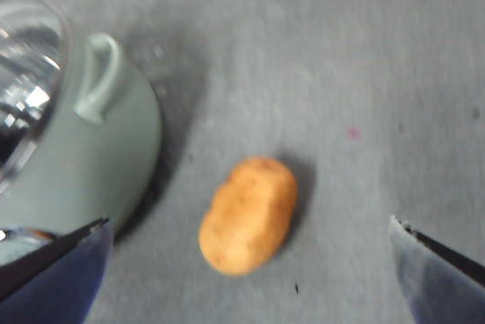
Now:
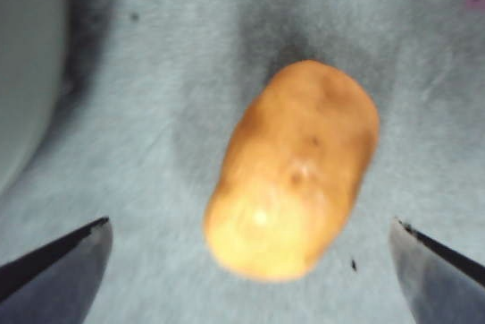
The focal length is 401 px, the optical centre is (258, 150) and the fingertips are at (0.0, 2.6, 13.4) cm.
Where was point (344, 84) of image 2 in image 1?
[273, 163]
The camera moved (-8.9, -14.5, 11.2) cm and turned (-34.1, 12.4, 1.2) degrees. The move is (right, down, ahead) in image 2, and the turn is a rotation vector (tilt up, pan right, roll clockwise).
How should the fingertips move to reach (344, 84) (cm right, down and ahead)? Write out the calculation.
In image 1: (273, 163)
Lens distortion: small
Without the rotation = (273, 163) rotated by (34.1, -12.4, -1.2) degrees = (175, -106)
Parallax in y = -106 − 84 = -190 px
Pixels from centre = -106 − 150 = -256 px
Depth = (focal length × move down − pixels from centre × move ahead) / parallax = (401 × (-14.5) − (-256) × 11.2) / (-190) = (-5814.5 − (-2867.2)) / (-190) = -2947.3 / (-190) = 15.5 cm
Right of the camera = (x − centre x) × depth / focal length = (344 − 258) × 15.5 / 401 = 3.3 cm
Down from the camera = (y − centre y) × depth / focal length = (84 − 150) × 15.5 / 401 = -2.6 cm
From the fingertips = (right, down, depth) − fingertips = (3.3, -2.6, 15.5) − (0.0, 2.6, 13.4) = (3.3, -5.2, 2.1) cm
If I closed now, would that point be between the fingertips? no
